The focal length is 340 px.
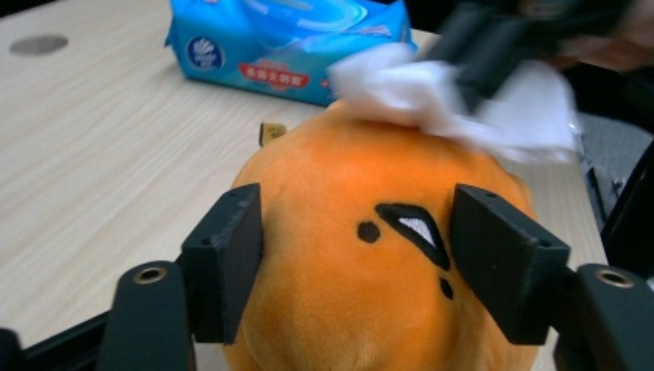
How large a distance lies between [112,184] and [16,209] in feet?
0.17

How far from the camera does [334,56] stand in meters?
0.26

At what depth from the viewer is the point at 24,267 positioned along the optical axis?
0.564ft

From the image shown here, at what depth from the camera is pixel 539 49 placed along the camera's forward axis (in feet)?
0.38

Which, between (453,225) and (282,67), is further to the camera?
(282,67)

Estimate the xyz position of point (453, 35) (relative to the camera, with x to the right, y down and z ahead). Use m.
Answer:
(0.044, -0.052, 0.117)

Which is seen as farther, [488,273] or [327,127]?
[327,127]

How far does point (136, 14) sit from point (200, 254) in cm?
45.6

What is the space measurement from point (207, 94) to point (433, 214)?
0.848ft

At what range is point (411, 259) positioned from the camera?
8.6cm

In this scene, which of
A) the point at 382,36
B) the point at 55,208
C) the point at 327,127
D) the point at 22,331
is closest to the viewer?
the point at 327,127

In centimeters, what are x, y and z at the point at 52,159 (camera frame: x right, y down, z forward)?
(-18.7, -1.7, 22.6)

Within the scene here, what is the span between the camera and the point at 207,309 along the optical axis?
0.07m

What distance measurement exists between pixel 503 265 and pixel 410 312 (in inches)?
0.94

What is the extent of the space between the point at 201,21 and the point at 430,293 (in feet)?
0.89

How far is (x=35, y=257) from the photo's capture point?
0.18 metres

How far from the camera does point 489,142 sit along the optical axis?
0.10m

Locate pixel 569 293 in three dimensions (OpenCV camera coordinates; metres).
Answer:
(0.047, 0.021, 0.065)

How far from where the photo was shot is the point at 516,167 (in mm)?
260

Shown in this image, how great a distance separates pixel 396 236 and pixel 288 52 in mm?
214

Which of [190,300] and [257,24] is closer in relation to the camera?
[190,300]

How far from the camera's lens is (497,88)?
0.12m

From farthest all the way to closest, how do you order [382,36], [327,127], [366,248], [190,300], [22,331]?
[382,36], [22,331], [327,127], [366,248], [190,300]
